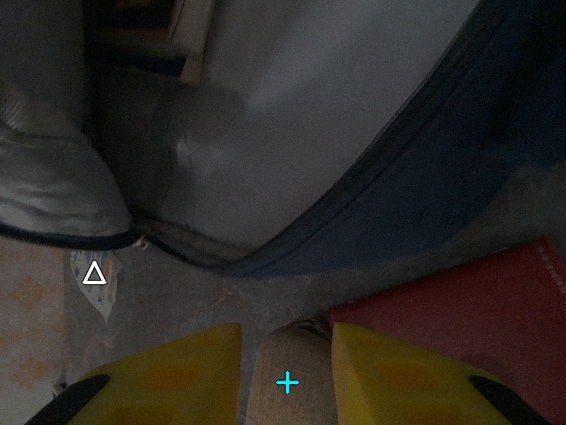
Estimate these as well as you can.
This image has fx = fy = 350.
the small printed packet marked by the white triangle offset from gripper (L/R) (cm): 25.2 left
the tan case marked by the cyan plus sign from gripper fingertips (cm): 11.1
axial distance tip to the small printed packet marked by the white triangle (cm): 29.9
